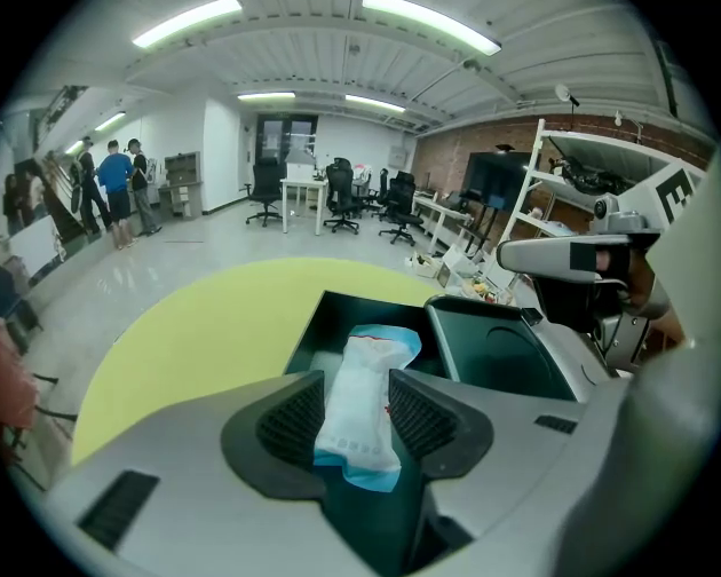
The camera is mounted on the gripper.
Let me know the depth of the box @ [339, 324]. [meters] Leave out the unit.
0.237
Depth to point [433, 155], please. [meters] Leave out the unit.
3.861
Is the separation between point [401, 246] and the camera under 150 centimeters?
No
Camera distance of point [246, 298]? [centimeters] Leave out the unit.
28.4
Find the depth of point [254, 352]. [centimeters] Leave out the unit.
21.1
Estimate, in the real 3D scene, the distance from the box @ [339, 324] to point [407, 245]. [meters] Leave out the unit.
3.128
